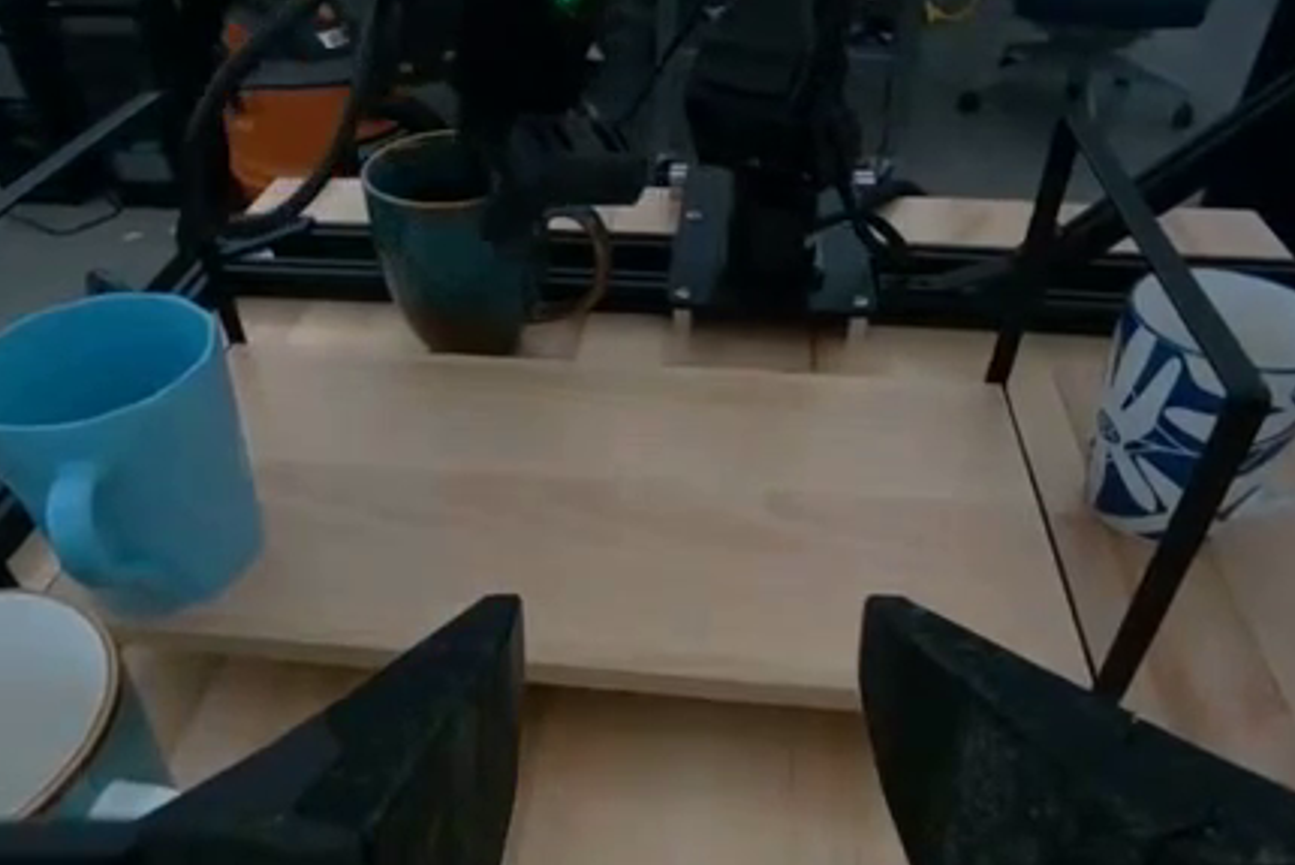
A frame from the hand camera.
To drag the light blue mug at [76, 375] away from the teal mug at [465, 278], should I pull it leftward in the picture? Yes.
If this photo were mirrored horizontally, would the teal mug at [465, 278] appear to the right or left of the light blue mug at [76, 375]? Left.
